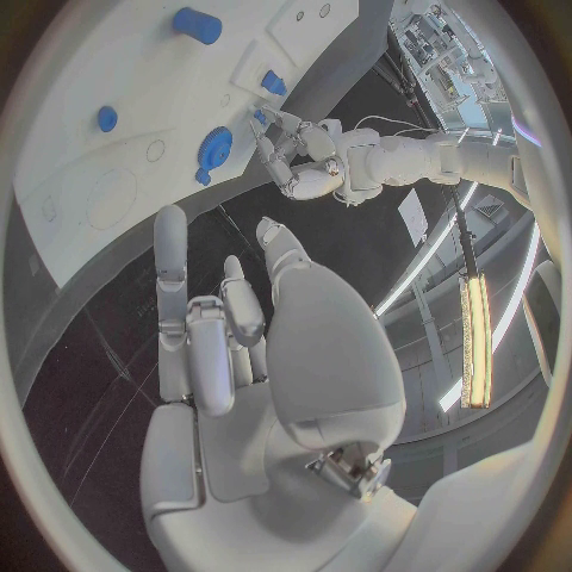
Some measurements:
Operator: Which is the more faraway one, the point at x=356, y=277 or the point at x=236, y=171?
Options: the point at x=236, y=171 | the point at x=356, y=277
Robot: the point at x=356, y=277
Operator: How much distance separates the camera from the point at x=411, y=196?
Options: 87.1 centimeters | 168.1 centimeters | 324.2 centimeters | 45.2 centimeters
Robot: 87.1 centimeters
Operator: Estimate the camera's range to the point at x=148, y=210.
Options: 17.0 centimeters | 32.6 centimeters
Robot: 17.0 centimeters
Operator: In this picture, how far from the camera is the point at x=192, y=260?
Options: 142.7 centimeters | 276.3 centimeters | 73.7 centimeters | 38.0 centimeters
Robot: 73.7 centimeters
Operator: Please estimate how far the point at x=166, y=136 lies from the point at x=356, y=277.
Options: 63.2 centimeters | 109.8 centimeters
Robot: 109.8 centimeters
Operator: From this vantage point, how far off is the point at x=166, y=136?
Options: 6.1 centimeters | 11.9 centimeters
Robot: 11.9 centimeters
